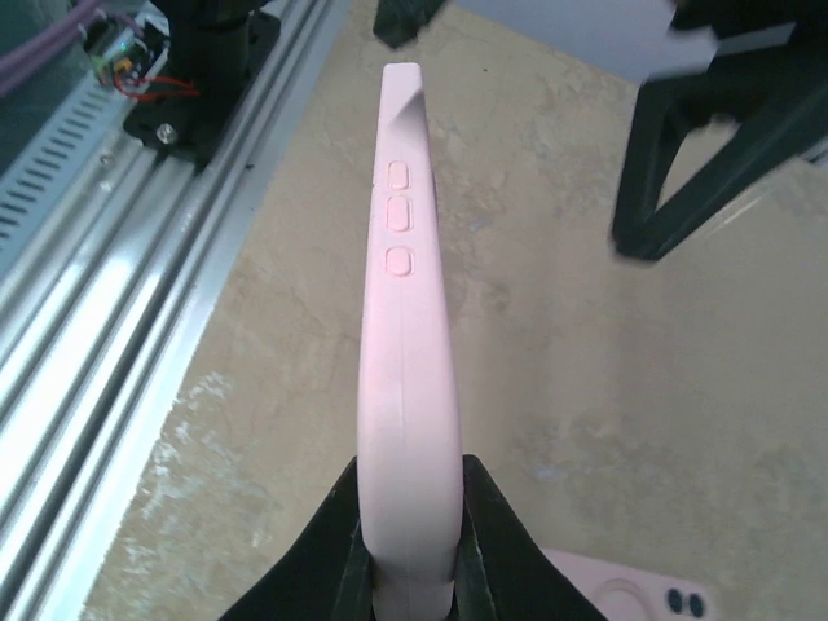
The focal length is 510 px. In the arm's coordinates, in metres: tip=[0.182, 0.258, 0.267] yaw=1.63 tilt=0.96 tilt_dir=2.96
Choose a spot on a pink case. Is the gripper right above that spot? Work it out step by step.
Pink case: at (409, 458)
Where the gripper would land: (286, 536)
Gap right in the image ≈ -0.015 m, ignoring height (the point only appears right of the landing spot because of the viewpoint)
Gap up in the image ≈ -0.004 m
Image right, in the arm's axes = (cos(yaw), sin(yaw)) = (cos(1.63), sin(1.63)) = (-0.059, 0.998)
Image up, in the arm's axes = (-sin(yaw), cos(yaw)) = (-0.998, -0.059)
Move = gap right · image right + gap up · image up = -0.015 · (-0.059, 0.998) + (-0.004) · (-0.998, -0.059) = (0.005, -0.015) m
Goal = tip + move = (0.182, 0.258) + (0.005, -0.015) = (0.187, 0.243) m
Length of the move = √(0.005² + (-0.015)²) = 0.016 m
Lined up (within 0.02 m)? 0.016 < 0.02, so yes
